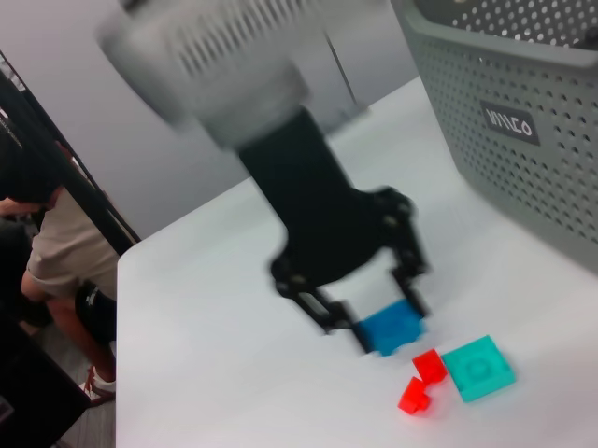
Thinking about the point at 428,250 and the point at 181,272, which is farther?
the point at 181,272

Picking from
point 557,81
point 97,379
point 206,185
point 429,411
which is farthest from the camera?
point 97,379

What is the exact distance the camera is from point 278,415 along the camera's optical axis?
0.384m

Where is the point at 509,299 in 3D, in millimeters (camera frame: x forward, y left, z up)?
(372, -133, -47)

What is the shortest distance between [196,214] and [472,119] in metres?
0.423

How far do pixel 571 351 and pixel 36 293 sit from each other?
1442 millimetres

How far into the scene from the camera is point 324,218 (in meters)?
0.308

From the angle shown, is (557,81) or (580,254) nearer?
(557,81)

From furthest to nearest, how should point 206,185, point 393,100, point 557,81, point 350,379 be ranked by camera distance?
point 206,185, point 393,100, point 350,379, point 557,81

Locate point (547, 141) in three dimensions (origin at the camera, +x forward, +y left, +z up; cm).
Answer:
(31.4, -13.3, 4.7)

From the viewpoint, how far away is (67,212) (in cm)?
135.0

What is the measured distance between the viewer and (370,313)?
1.384 feet

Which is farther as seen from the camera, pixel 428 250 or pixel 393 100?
pixel 393 100

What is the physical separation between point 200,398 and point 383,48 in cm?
58.1

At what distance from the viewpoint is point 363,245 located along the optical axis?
318mm

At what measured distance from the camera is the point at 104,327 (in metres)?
1.569

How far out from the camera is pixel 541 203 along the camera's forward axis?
0.359 m

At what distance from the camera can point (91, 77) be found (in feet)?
2.502

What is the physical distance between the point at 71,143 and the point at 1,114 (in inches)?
13.76

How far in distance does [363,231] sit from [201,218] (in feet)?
1.396

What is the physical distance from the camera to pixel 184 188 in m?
0.856

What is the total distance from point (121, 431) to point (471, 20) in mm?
446

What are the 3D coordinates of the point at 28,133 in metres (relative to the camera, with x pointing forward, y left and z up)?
(1.058, 0.512, 0.174)
